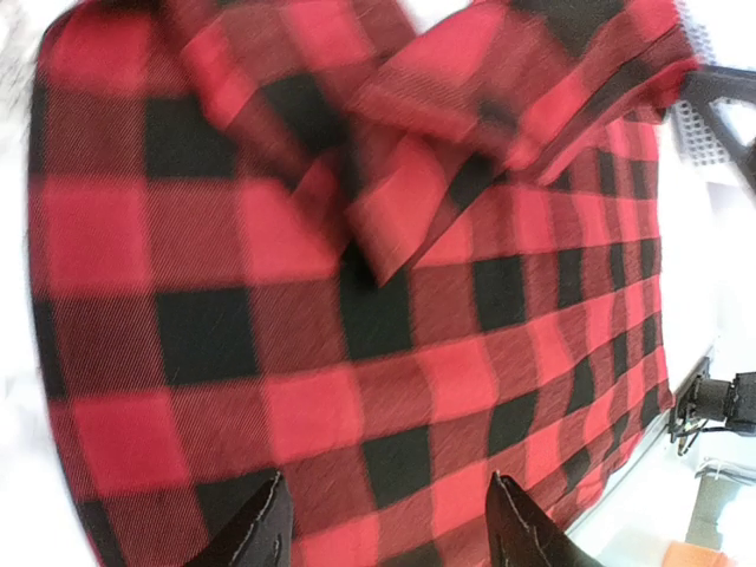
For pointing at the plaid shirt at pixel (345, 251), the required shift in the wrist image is up.
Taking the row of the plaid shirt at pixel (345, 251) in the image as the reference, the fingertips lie below it.
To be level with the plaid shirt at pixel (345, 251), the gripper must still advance 0.099 metres.
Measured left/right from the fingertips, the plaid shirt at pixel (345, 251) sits 0.018 metres to the left.
